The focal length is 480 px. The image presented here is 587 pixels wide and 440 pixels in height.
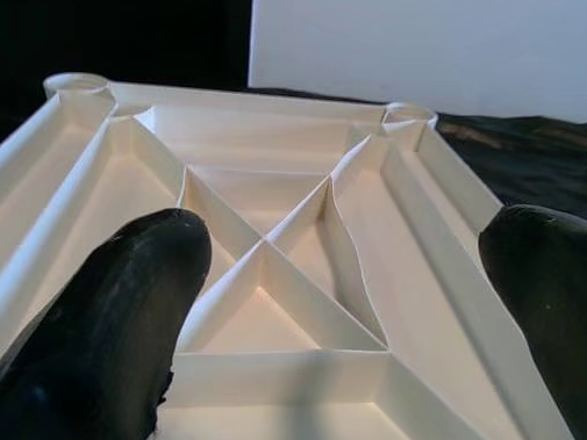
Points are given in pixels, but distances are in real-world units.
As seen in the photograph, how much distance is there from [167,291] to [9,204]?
26.1 cm

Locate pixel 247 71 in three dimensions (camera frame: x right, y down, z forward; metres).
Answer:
(-0.062, -0.201, 0.635)

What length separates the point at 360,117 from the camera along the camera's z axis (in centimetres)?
44.9

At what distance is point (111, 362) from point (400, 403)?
0.179 meters

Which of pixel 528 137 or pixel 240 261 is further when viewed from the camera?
pixel 528 137

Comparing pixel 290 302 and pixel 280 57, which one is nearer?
pixel 290 302

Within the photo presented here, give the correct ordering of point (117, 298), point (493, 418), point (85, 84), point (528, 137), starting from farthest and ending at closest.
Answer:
point (528, 137) → point (85, 84) → point (493, 418) → point (117, 298)

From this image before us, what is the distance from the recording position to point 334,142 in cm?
44.4

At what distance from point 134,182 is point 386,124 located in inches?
9.26

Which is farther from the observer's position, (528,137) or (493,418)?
(528,137)

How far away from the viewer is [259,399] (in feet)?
0.681

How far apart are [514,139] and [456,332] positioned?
42.5 cm

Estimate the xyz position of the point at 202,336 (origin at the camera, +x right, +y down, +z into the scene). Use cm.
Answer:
(-4.3, 5.5, 22.9)

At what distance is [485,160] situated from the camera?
539mm

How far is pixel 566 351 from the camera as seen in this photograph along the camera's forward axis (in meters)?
0.076

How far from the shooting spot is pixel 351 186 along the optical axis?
1.276ft

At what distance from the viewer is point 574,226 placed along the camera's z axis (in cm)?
7.7

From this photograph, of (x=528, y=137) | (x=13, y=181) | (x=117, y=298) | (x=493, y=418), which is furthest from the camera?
(x=528, y=137)

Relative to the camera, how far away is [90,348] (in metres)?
0.059

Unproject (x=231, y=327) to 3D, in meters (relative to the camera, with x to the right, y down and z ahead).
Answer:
(-0.030, 0.054, 0.240)

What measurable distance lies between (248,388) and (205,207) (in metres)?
0.137

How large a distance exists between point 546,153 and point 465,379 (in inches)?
17.95

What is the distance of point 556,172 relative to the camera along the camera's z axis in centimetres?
53.7
